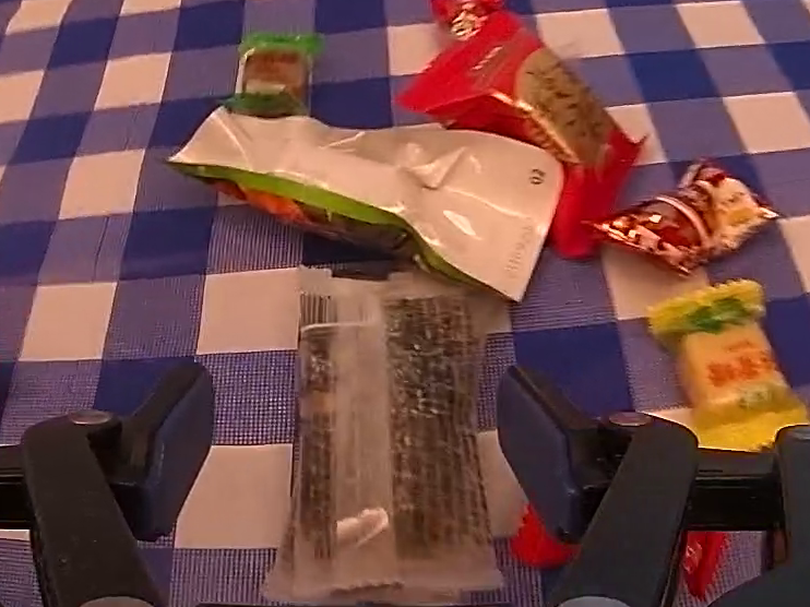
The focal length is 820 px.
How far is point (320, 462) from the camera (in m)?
0.168
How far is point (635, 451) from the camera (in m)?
0.084
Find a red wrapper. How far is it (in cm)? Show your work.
Location: (498, 79)
Opposite edges: (446, 48), (613, 204)
Span in the image = √((613 - 446)² + (204 - 48)²) = 229 px
Real span ≈ 6.7 cm
Depth = focal length · real span / span in the image = 820 · 6.7 / 229 = 24.0 cm
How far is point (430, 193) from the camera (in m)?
0.217
